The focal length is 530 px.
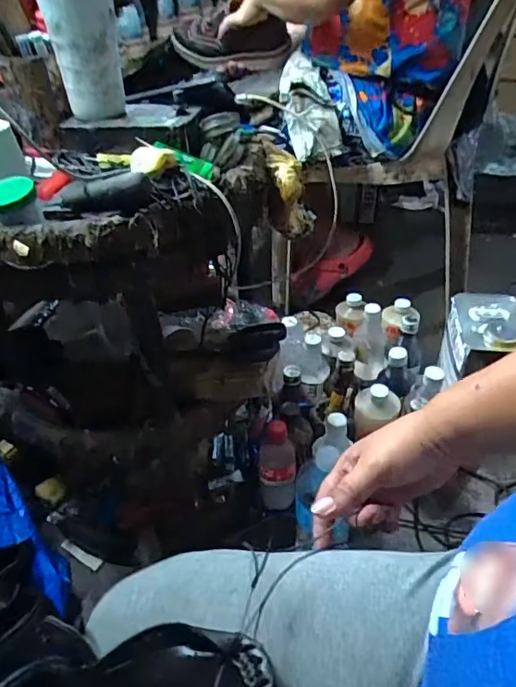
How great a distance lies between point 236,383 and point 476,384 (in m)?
0.33

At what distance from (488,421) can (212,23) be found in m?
1.03

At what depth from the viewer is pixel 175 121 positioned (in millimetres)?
585

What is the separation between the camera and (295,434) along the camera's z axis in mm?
826

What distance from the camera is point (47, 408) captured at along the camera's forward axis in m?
0.66

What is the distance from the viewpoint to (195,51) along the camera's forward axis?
44.96 inches

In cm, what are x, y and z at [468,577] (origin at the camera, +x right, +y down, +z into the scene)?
(9.4, 10.5, 23.7)

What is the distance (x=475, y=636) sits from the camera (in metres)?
0.21

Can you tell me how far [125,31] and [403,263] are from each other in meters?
0.84

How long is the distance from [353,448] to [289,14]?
2.659 feet

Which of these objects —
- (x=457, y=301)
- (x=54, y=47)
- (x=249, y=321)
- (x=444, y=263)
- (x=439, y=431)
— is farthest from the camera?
(x=444, y=263)

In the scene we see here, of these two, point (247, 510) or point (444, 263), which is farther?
point (444, 263)

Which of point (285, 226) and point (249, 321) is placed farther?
point (249, 321)

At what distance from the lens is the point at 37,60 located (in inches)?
23.81

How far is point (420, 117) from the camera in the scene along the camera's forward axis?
95.3 centimetres

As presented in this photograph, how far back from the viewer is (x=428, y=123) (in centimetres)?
93.3

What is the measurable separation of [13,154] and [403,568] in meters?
0.50

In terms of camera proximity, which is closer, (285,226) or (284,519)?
(285,226)

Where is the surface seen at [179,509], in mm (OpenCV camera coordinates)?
(-122, 260, 825)

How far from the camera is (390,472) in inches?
15.59

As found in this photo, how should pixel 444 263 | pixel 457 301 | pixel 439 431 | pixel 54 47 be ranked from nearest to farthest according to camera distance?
pixel 439 431
pixel 54 47
pixel 457 301
pixel 444 263

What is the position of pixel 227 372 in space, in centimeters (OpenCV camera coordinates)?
(-3.8, 3.5, 65.0)

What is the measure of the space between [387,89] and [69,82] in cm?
56.9
